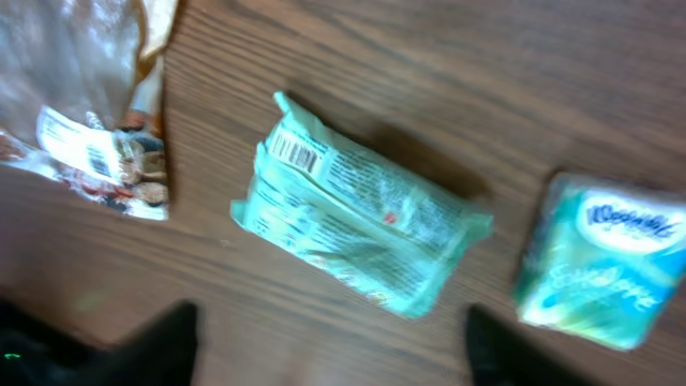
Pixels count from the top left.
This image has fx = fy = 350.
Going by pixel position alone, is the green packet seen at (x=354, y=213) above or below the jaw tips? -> above
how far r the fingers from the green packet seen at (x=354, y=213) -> 3.5 in
